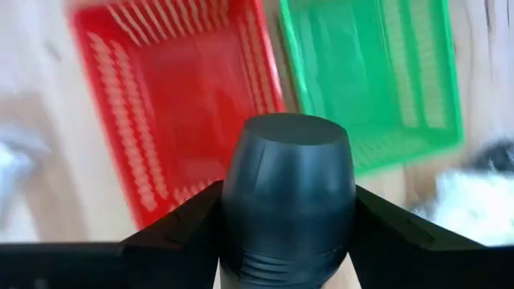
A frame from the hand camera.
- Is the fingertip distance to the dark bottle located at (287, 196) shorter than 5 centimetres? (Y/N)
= Y
